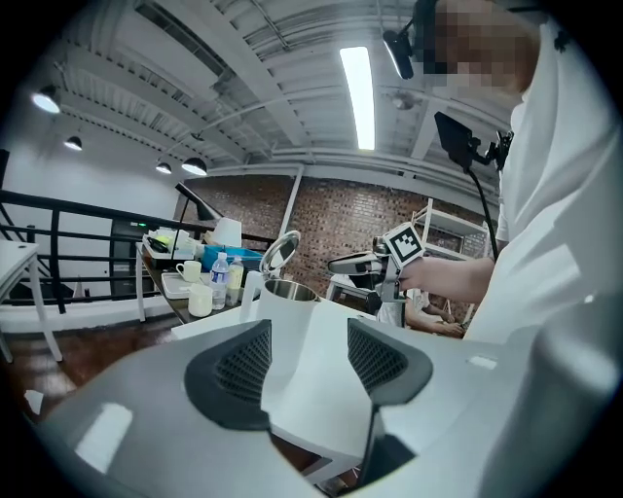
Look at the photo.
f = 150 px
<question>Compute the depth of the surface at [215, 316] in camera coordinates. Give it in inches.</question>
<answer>Maybe 18 inches.</answer>
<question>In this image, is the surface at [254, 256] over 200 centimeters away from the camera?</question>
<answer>No</answer>
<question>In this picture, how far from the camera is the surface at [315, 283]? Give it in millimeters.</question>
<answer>Approximately 2634 millimeters.</answer>
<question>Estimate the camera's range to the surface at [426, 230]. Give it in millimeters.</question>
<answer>About 1482 millimeters from the camera.</answer>
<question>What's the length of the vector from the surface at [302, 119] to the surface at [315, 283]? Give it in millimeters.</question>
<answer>It's about 2849 millimeters.</answer>
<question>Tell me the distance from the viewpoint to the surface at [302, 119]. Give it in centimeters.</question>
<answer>Its depth is about 193 centimeters.</answer>
